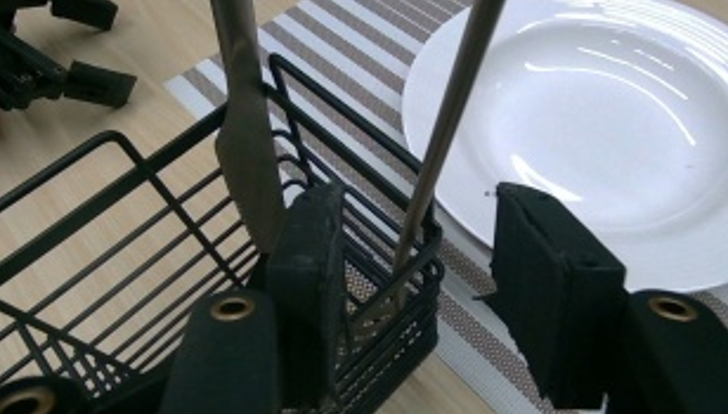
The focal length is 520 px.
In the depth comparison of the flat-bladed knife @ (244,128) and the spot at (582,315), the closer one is the spot at (582,315).
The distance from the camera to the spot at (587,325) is 0.073 metres.
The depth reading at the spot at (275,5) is 0.390 metres.
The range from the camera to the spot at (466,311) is 0.253 metres.
